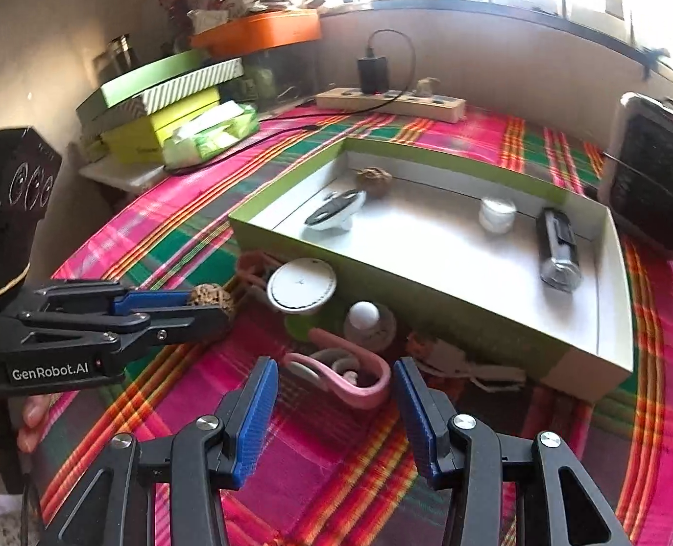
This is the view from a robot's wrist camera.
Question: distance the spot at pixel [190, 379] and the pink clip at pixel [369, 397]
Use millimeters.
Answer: 100

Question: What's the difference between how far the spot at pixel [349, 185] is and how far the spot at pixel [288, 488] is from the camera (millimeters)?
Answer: 158

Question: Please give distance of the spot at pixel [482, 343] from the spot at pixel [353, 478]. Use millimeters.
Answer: 82

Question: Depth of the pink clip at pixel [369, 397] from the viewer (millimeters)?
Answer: 112

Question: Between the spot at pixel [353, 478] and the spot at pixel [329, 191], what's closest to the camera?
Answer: spot at pixel [353, 478]

